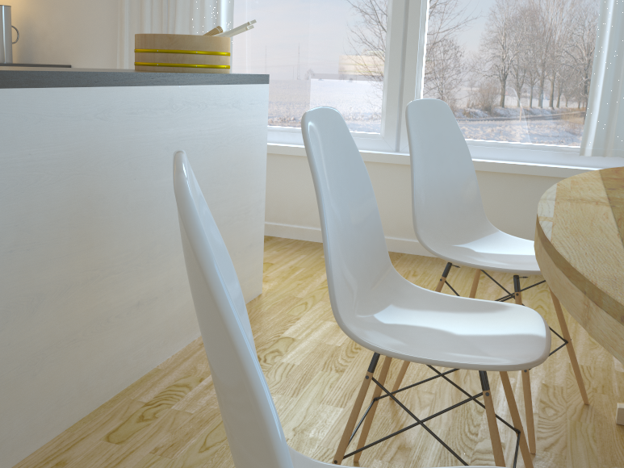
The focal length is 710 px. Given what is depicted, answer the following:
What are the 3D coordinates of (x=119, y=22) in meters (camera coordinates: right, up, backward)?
(-1.16, 1.28, -4.21)

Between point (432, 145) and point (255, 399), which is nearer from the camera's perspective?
point (255, 399)

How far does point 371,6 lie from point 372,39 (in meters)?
0.18

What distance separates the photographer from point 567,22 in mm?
3559

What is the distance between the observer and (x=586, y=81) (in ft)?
11.8

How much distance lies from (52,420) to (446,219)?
1.28 m

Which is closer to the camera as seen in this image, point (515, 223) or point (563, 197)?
point (563, 197)

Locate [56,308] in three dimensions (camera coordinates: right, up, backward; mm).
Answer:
(-654, -192, -1814)

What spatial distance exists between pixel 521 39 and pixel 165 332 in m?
2.40

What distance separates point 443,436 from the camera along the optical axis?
6.59ft

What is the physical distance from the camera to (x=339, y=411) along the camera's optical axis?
2110 millimetres

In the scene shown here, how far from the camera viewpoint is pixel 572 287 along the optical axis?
3.25ft

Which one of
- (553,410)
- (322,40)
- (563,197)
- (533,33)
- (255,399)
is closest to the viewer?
(255,399)

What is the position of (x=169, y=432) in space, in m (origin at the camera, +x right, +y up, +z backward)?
(-0.39, -0.53, -1.94)

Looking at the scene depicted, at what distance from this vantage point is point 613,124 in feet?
11.3

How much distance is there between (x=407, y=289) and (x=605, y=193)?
49 centimetres

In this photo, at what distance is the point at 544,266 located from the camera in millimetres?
1170

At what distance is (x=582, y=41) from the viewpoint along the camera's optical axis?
3.55 m

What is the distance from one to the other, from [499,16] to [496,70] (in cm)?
27

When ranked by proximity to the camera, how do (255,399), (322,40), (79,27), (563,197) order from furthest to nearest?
1. (79,27)
2. (322,40)
3. (563,197)
4. (255,399)

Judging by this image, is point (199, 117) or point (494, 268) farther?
point (199, 117)

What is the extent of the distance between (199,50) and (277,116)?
5.09ft

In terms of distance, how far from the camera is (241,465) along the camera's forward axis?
57 cm
